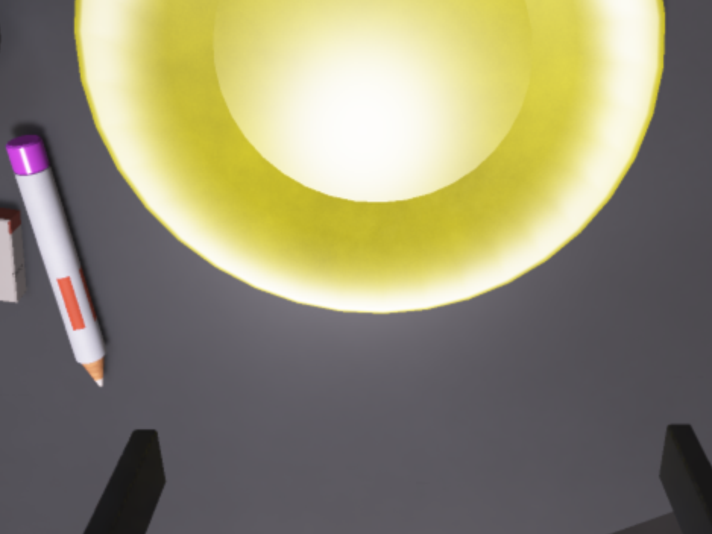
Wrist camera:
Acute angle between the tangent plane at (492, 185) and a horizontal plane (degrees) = 18
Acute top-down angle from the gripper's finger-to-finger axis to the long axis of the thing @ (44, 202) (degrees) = 87
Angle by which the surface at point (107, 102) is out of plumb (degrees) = 67
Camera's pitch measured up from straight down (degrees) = 32
